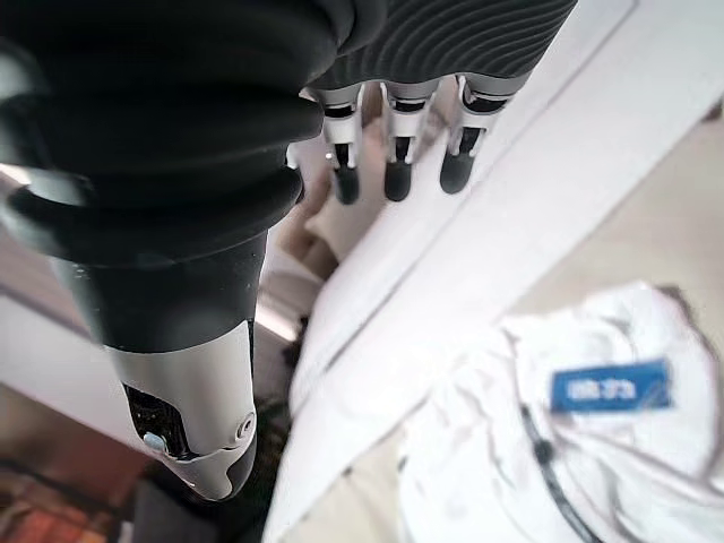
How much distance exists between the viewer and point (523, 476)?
13.20 inches

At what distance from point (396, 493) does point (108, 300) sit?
1.682 feet

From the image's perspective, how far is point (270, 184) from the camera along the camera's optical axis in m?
0.064

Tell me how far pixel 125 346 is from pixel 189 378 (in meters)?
0.014

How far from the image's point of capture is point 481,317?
534 millimetres

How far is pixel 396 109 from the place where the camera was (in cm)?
13.4

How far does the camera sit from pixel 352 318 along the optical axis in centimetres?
95.8

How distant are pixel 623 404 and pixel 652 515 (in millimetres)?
87

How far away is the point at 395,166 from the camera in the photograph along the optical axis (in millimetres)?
168

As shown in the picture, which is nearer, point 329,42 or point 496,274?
point 329,42

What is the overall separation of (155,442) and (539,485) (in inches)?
13.68

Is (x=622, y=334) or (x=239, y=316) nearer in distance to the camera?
(x=239, y=316)

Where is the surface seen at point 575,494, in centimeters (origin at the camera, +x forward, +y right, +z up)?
(29.5, 18.9, -17.2)

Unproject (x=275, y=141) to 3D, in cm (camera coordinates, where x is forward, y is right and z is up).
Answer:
(6.0, -1.2, 2.5)

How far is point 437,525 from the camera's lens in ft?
1.273

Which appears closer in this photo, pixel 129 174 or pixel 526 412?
pixel 129 174

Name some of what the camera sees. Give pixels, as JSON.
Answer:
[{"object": "garment", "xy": [587, 419]}]

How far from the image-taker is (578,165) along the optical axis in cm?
55.0
